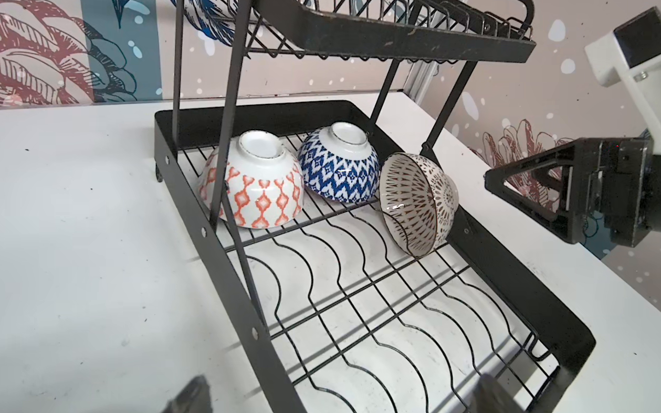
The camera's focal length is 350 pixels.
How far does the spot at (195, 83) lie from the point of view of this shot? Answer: roughly 0.560 m
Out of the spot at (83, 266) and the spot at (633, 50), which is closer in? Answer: the spot at (633, 50)
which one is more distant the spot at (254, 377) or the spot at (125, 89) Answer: the spot at (125, 89)
